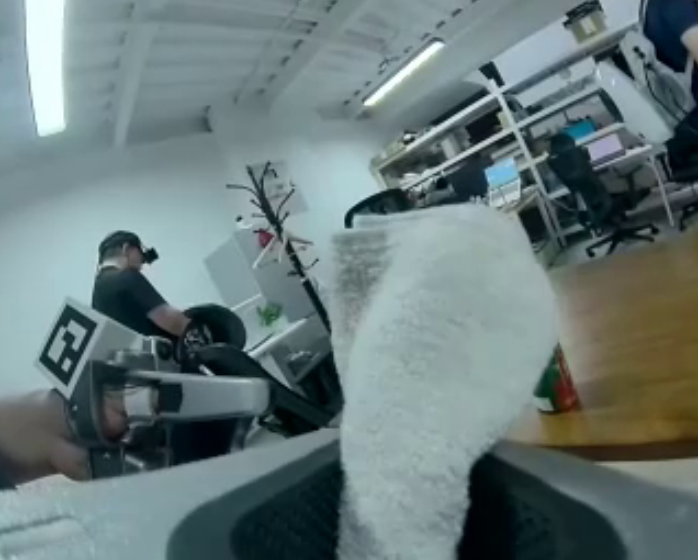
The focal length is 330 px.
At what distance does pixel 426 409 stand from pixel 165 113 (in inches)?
141.64

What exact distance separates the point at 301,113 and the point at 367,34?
1230 millimetres

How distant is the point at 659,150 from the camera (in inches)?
73.17

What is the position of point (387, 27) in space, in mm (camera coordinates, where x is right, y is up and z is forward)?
(309, 2553, 2839)

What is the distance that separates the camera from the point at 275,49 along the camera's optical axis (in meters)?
2.624

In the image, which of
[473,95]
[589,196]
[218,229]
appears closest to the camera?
[589,196]

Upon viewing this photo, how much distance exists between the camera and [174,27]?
1.727 m

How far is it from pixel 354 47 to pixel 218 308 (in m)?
3.062

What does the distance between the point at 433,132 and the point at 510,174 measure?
4.291 ft

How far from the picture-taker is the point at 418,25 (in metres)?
2.948

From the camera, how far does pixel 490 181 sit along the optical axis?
2840mm

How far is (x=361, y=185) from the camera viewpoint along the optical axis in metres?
3.964

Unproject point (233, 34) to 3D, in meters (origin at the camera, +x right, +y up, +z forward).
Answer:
(-0.967, 1.896, 2.221)

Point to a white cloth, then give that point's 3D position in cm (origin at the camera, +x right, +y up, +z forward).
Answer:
(435, 361), at (1.9, -1.8, 7.2)

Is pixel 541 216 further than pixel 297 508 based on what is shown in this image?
Yes

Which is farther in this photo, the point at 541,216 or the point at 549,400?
the point at 541,216

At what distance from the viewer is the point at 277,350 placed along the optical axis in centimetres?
229.1

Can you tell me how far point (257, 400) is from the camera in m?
0.220
